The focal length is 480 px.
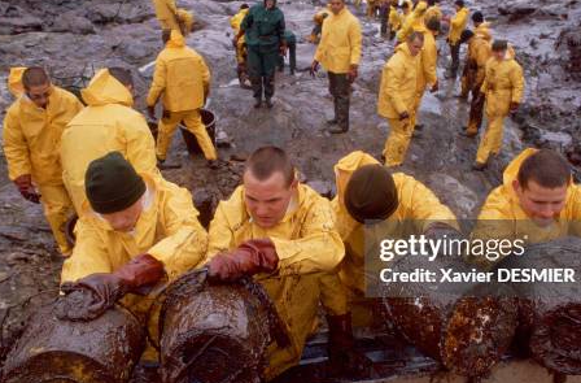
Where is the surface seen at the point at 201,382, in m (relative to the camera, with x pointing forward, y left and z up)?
(1.90, 0.35, -0.74)

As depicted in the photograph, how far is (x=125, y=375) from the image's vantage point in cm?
191

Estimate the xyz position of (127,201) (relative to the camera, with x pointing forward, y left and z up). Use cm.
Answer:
(235, 80, -5)

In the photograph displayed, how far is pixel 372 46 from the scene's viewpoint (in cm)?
1335

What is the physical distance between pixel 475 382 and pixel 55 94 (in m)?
3.78

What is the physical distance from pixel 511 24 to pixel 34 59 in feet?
47.7

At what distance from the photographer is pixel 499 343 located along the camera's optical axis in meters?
2.14

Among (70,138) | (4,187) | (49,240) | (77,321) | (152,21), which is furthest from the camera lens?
(152,21)

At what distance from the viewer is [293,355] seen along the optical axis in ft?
9.27

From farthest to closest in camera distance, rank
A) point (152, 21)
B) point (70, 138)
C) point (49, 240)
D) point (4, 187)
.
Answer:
point (152, 21) > point (4, 187) > point (49, 240) > point (70, 138)

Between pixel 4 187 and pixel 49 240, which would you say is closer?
pixel 49 240

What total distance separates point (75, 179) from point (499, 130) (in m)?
5.64

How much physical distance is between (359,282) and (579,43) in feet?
38.4

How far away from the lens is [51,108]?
402cm

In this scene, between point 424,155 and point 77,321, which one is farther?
point 424,155

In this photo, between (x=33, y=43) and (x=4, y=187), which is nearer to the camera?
(x=4, y=187)

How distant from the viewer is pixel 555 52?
11.9 meters

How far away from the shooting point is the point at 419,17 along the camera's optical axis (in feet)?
33.6

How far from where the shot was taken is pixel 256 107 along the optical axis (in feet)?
26.8

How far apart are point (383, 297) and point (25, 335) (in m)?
1.59

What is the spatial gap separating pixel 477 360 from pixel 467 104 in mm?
8010

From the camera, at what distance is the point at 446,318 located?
204 centimetres

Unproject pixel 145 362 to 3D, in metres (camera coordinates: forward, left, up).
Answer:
(2.59, 0.77, -0.91)
